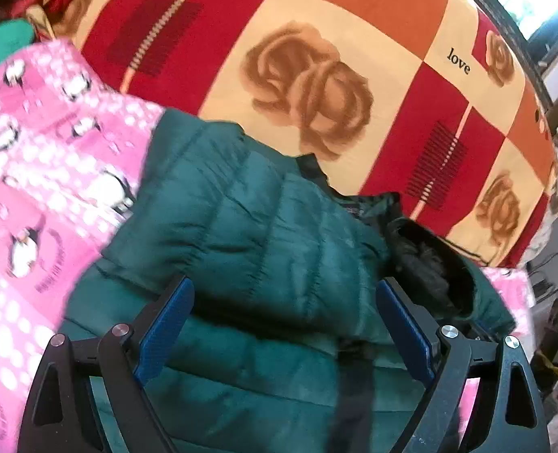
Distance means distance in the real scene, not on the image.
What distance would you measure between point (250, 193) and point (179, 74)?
0.751 feet

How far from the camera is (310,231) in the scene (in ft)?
0.741

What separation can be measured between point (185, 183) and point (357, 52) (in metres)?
0.305

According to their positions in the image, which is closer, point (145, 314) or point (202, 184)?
point (145, 314)

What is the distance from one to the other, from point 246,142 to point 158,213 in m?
0.157

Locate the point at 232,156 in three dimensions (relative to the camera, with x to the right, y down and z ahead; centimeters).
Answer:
(-4.4, -6.6, 22.8)

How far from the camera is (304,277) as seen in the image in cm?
19.1

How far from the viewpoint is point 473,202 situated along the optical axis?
0.396 m

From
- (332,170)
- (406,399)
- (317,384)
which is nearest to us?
(317,384)

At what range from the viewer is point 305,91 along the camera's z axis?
0.307 meters

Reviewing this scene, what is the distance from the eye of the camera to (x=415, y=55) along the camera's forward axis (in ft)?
0.920

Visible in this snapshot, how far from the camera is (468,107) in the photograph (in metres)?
0.315

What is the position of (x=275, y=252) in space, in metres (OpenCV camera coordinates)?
(-0.003, 0.020, 0.192)

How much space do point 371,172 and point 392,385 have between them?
29.3 cm

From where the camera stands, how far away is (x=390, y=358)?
21.5 cm

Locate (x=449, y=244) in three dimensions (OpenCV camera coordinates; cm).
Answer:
(34.5, 4.0, 42.1)

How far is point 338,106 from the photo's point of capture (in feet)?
1.041

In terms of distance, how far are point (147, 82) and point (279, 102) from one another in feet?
0.649

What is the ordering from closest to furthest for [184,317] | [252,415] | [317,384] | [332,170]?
[184,317], [252,415], [317,384], [332,170]

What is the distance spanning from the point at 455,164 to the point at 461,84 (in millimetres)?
151

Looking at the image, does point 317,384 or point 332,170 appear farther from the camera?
point 332,170

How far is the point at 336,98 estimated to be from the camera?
1.026ft

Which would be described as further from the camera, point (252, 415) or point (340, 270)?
point (340, 270)
